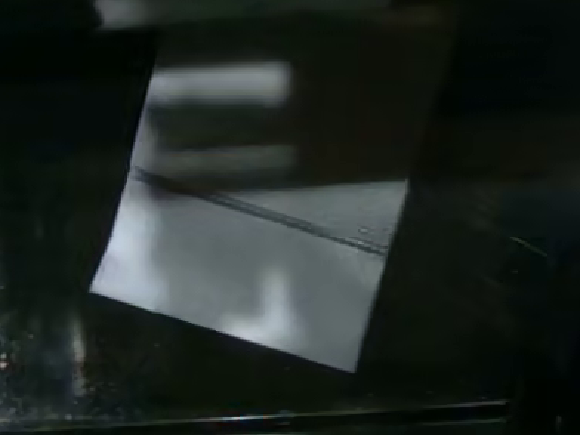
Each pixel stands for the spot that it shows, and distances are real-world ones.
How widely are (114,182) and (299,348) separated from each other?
37mm

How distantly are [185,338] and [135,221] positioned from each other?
0.062ft

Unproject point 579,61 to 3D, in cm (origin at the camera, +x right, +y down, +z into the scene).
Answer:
(4.2, -2.3, 13.7)

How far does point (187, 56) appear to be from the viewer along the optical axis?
0.500ft

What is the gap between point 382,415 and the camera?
145 mm

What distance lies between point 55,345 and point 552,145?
8.1cm

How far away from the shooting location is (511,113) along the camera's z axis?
0.140 metres

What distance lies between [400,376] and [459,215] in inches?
1.03

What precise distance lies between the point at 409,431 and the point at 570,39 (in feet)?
0.205

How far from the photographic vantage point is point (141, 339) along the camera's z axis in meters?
0.154

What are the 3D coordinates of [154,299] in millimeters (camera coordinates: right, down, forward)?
(-19, 13, 154)

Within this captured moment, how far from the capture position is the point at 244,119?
15.0 cm

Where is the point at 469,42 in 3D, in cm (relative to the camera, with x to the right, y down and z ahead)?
(2.6, -2.6, 14.1)

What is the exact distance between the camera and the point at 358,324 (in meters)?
0.147

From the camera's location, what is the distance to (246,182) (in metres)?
0.150

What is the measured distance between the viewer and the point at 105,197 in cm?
15.5

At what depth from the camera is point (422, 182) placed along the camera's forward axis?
144 millimetres
